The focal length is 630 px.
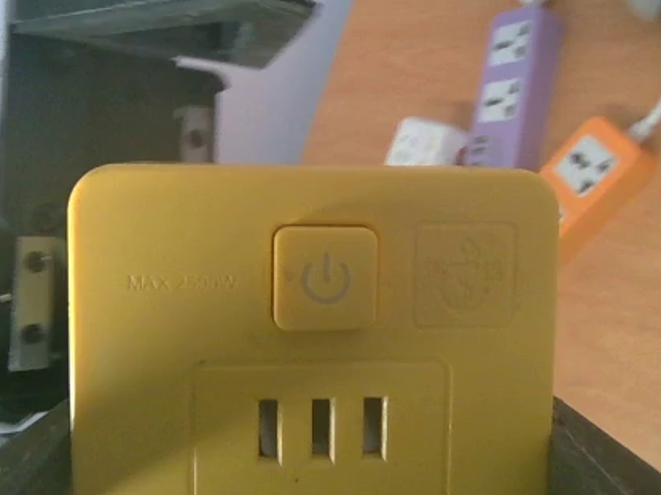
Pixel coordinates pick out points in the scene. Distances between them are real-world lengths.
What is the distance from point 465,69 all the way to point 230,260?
1.806 feet

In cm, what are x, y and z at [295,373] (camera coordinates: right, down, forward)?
(-0.4, 1.5, 7.5)

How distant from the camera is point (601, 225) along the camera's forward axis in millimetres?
440

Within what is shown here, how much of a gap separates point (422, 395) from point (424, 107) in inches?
22.15

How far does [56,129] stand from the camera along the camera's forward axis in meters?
0.156

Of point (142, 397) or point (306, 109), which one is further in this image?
point (306, 109)

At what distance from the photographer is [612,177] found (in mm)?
413

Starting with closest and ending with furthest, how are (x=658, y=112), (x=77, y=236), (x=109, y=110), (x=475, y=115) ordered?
(x=77, y=236) → (x=109, y=110) → (x=658, y=112) → (x=475, y=115)

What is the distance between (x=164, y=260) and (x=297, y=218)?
0.016m

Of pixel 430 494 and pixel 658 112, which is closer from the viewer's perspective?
pixel 430 494

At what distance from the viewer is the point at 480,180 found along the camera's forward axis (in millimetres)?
75

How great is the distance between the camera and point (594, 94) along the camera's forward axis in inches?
18.45

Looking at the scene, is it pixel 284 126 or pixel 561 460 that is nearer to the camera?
pixel 561 460

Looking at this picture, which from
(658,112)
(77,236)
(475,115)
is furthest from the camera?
(475,115)

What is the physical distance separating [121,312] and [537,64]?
47.9 centimetres

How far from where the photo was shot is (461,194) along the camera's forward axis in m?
0.075

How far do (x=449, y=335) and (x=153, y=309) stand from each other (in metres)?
0.035

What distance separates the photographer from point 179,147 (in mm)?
185

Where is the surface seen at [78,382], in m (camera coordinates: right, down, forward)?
(-0.029, 0.016, 0.072)

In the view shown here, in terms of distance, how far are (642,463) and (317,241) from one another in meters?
0.044

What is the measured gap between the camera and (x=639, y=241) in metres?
0.422

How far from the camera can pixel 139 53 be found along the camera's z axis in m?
0.163

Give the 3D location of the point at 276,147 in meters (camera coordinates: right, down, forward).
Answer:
(-0.070, -0.129, 0.795)
